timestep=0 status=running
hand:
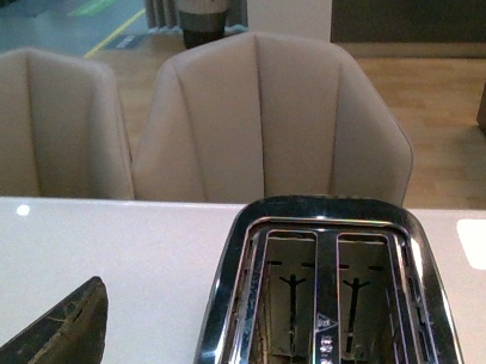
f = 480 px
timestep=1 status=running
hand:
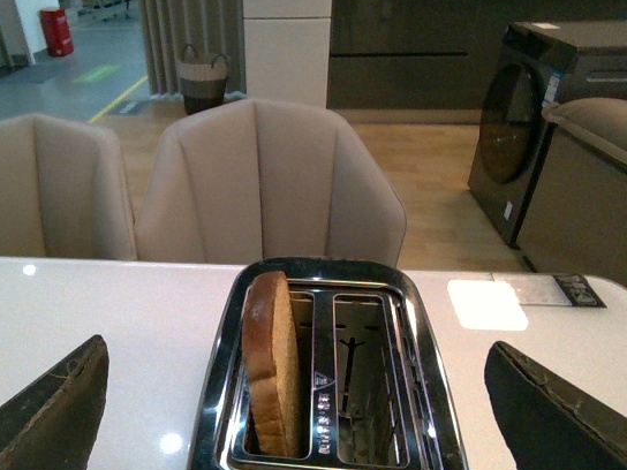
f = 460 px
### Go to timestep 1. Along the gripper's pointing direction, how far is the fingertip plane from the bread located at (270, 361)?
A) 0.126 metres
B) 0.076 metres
A)

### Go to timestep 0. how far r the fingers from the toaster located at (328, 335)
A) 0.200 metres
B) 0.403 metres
A)

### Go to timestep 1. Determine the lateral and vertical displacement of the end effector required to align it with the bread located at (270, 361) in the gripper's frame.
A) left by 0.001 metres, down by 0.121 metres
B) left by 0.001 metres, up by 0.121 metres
A)

